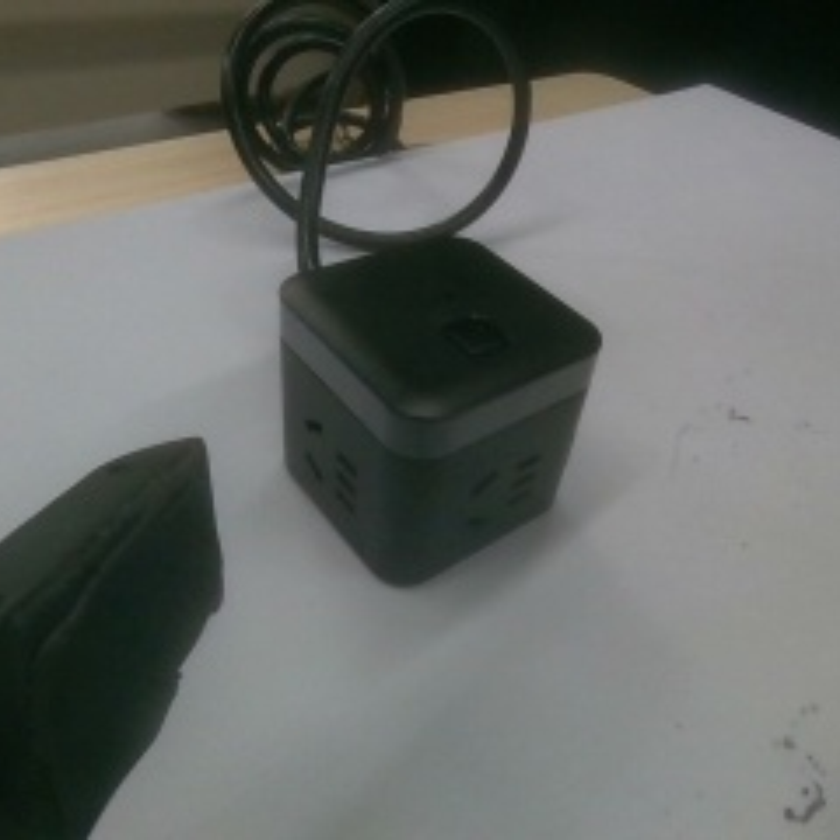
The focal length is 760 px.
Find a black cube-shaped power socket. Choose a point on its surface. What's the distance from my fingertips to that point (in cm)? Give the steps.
Where the fingertips would meet: pixel (548, 470), depth ≈ 11.4 cm
Black cube-shaped power socket: pixel (439, 358), depth ≈ 16.3 cm
Ahead = object depth - fingertip depth = 16.3 - 11.4 = 4.9 cm
Right of the fingertips ≈ -1.9 cm
Down from the fingertips ≈ -2.1 cm
Distance = √(ahead² + right² + down²) = √(4.9² + (-1.9)² + (-2.1)²) = 5.7 cm
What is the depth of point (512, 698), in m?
0.169
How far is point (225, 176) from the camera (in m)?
0.379
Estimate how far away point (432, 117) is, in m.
0.477
